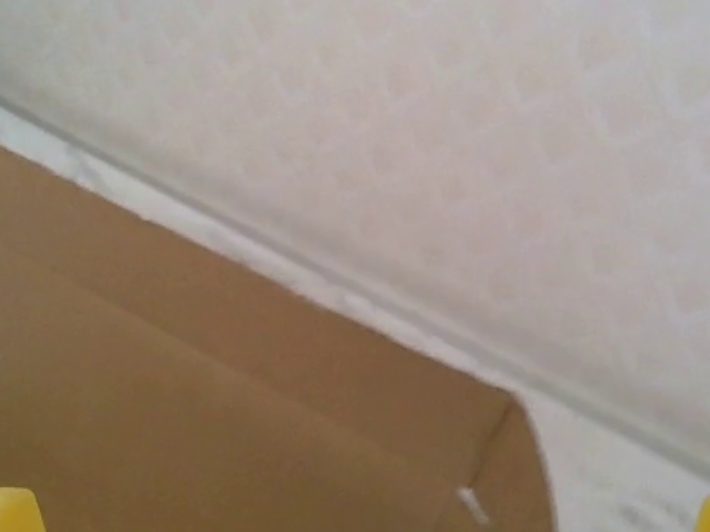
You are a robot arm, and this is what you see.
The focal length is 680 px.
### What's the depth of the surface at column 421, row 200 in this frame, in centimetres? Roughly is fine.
Estimated at 56 centimetres.

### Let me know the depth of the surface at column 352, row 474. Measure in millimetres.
About 232 millimetres.

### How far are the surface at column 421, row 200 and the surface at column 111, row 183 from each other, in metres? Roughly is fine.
Roughly 0.32 metres in a straight line.

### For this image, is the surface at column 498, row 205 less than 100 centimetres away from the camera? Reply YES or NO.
YES

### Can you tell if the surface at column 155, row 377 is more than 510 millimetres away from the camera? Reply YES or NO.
NO

